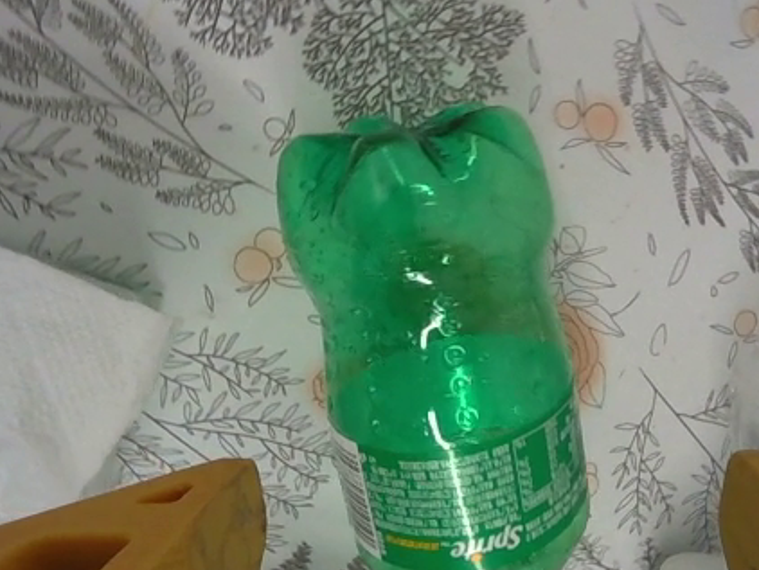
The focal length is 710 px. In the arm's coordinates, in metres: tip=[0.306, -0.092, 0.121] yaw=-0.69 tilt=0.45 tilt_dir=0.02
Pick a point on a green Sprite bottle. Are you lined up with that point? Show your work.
Green Sprite bottle: pixel (441, 371)
Going straight down, the gripper lands at: (397, 355)
Error right in the image ~ 0.009 m
Error up in the image ~ -0.004 m
Image right, in the arm's axes = (cos(yaw), sin(yaw)) = (cos(-0.69), sin(-0.69)) = (0.771, -0.637)
Image up, in the arm's axes = (-sin(yaw), cos(yaw)) = (0.637, 0.771)
Move = error right * image right + error up * image up = 0.009 * (0.771, -0.637) + (-0.004) * (0.637, 0.771) = (0.004, -0.009) m
Goal = tip + move = (0.306, -0.092) + (0.004, -0.009) = (0.310, -0.101) m
Distance to move = sqrt(0.004**2 + (-0.009)**2) = 0.010 m
Lined up (within 0.02 m)? 0.010 < 0.02, so yes
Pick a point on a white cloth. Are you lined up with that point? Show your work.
White cloth: pixel (0, 371)
Going straight down, the gripper lands at: (397, 355)
Error right in the image ~ -0.070 m
Error up in the image ~ 0.007 m (measured in the arm's xy plane; from this camera angle, the point appears below the landing spot)
Image right, in the arm's axes = (cos(yaw), sin(yaw)) = (cos(-0.69), sin(-0.69)) = (0.771, -0.637)
Image up, in the arm's axes = (-sin(yaw), cos(yaw)) = (0.637, 0.771)
Move = error right * image right + error up * image up = -0.070 * (0.771, -0.637) + 0.007 * (0.637, 0.771) = (-0.050, 0.050) m
Goal = tip + move = (0.306, -0.092) + (-0.050, 0.050) = (0.256, -0.042) m
Distance to move = sqrt((-0.050)**2 + 0.050**2) = 0.071 m
Lined up (within 0.02 m)? 0.071 >= 0.02, so no
